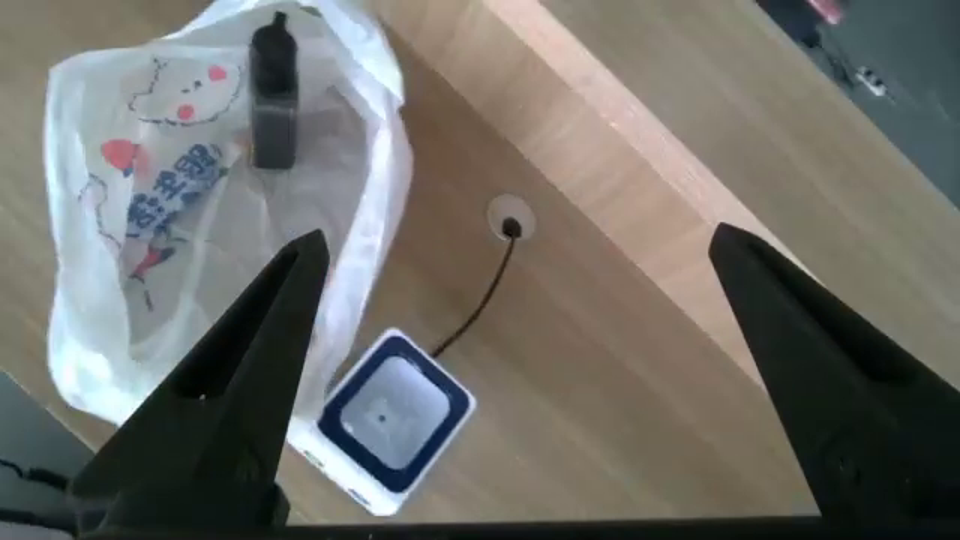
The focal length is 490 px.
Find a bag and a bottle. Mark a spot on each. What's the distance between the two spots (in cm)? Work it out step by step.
Bag: pixel (134, 270), depth ~ 38.2 cm
Bottle: pixel (272, 90), depth ~ 36.6 cm
Gap across the image ~ 17.9 cm
Depth gap = 38.2 - 36.6 = 1.6 cm
Distance = sqrt(gap across the image**2 + depth gap**2) = sqrt(17.9**2 + 1.6**2) = 18.0 cm
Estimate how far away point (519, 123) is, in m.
0.547
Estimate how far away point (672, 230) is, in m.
0.517
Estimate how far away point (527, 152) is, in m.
0.572
